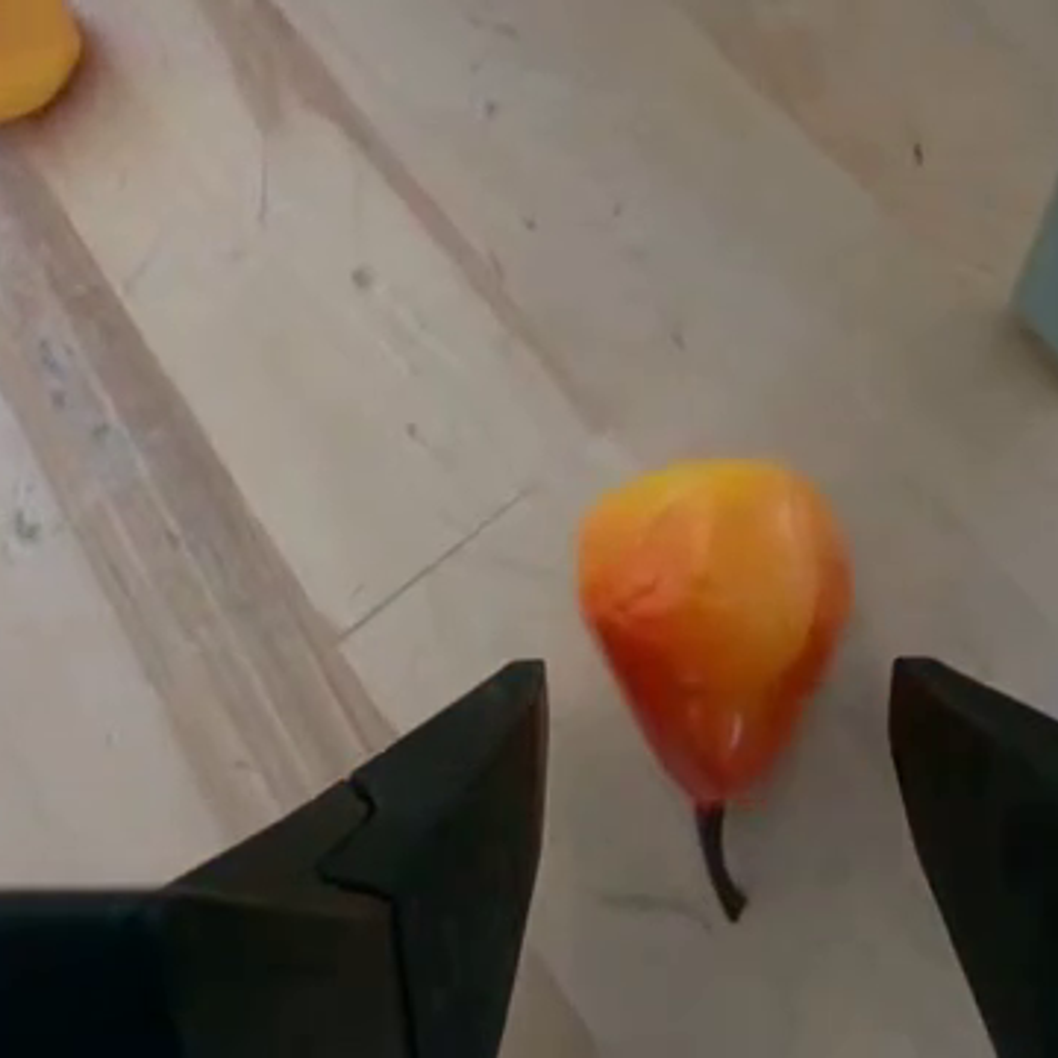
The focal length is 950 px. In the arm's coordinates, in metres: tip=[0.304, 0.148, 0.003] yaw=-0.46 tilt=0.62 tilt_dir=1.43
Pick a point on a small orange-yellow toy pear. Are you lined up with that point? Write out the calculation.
Small orange-yellow toy pear: at (706, 615)
Spot straight below the gripper: (715, 696)
Gap right in the image ≈ 0.000 m
Gap up in the image ≈ 0.008 m
Image right, in the arm's axes = (cos(yaw), sin(yaw)) = (cos(-0.46), sin(-0.46)) = (0.896, -0.444)
Image up, in the arm's axes = (-sin(yaw), cos(yaw)) = (0.444, 0.896)
Move = gap right × image right + gap up × image up = 0.000 × (0.896, -0.444) + 0.008 × (0.444, 0.896) = (0.004, 0.007) m
Goal = tip + move = (0.304, 0.148) + (0.004, 0.007) = (0.308, 0.155) m
Length of the move = √(0.004² + 0.007²) = 0.008 m
Lined up (within 0.02 m)? 0.008 < 0.02, so yes
